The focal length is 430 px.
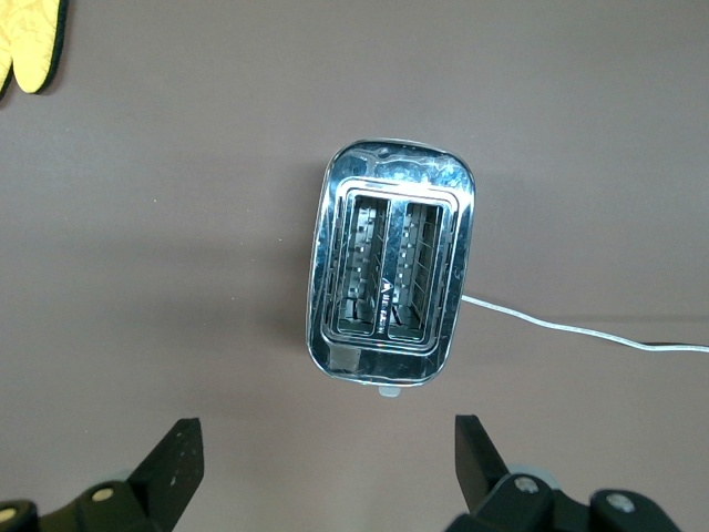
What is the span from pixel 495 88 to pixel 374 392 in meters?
0.46

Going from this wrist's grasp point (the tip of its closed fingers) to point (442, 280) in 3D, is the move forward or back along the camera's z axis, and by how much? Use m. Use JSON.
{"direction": "forward", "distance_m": 0.274}

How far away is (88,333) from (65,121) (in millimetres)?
297

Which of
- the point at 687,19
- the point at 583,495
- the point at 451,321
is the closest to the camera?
the point at 451,321

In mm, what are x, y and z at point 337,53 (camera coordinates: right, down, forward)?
(-26, -285, 568)

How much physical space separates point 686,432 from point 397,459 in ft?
1.45

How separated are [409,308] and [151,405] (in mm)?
422

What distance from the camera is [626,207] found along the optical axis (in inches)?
23.55

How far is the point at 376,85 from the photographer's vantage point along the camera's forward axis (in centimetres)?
57.4

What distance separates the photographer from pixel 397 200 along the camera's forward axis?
1.367ft

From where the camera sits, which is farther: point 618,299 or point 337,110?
point 618,299

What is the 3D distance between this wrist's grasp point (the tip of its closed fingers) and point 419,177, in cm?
29.7

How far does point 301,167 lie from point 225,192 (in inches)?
4.38

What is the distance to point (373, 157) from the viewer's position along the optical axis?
411mm

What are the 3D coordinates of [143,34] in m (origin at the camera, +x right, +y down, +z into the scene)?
(-0.283, -0.309, 0.563)

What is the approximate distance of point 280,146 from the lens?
0.58 m

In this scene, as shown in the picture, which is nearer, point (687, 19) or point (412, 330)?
point (412, 330)

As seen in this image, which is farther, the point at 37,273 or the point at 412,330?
the point at 37,273

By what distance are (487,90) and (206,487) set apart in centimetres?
71.3

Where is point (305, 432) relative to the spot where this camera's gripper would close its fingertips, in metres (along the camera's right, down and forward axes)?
(-0.067, 0.189, 0.482)

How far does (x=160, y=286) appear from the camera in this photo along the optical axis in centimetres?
61.0

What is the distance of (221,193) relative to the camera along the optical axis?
0.59 m

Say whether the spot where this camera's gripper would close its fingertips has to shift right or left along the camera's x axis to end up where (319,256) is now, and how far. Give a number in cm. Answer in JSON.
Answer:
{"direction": "left", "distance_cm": 2.6}

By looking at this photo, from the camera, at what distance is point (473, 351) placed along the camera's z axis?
0.63 m

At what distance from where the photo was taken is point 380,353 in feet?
1.44

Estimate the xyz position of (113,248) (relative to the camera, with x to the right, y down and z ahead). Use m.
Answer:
(-0.343, -0.027, 0.600)

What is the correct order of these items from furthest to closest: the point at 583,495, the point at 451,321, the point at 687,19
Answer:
1. the point at 583,495
2. the point at 687,19
3. the point at 451,321
